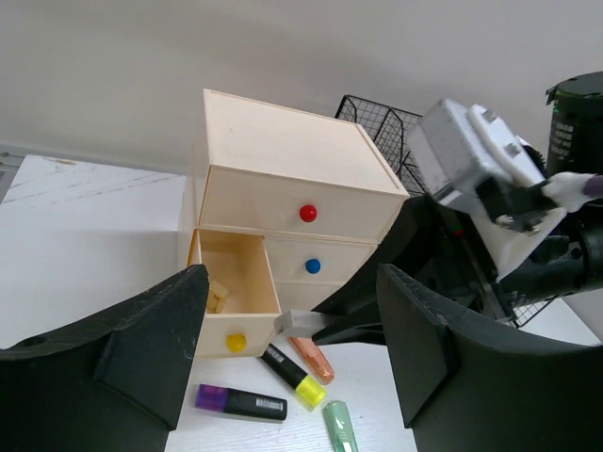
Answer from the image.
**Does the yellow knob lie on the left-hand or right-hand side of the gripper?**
left

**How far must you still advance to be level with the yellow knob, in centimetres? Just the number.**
5.6

